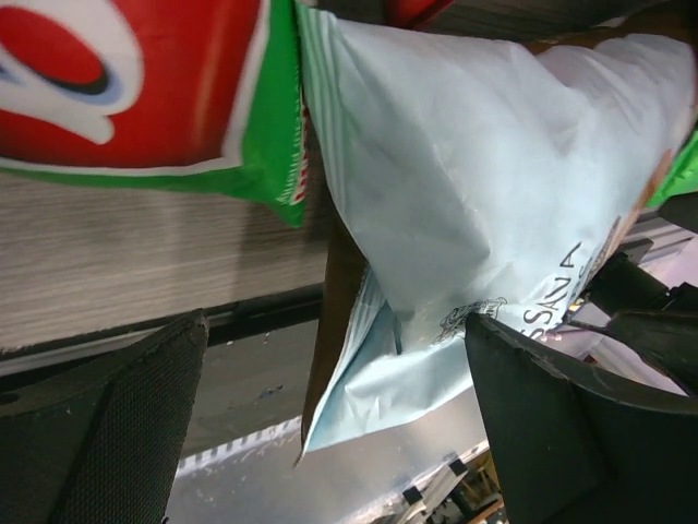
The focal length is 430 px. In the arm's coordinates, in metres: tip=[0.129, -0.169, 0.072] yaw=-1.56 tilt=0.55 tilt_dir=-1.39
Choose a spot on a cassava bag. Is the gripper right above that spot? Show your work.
Cassava bag: pixel (491, 166)
Spot straight below the gripper: (340, 316)
Gap right in the picture ≈ 0.030 m
Gap up in the picture ≈ 0.063 m
Picture right, in the arm's axes = (cos(yaw), sin(yaw)) = (cos(-1.56), sin(-1.56)) = (0.011, -1.000)
Picture up, in the arm's axes = (-sin(yaw), cos(yaw)) = (1.000, 0.011)
Move = gap right × picture right + gap up × picture up = 0.030 × (0.011, -1.000) + 0.063 × (1.000, 0.011) = (0.063, -0.029) m
New position = tip + move = (0.129, -0.169) + (0.063, -0.029) = (0.192, -0.198) m
Length of the move = √(0.063² + (-0.029)²) = 0.069 m
Lined up (within 0.02 m)? 0.069 ≥ 0.02, so no
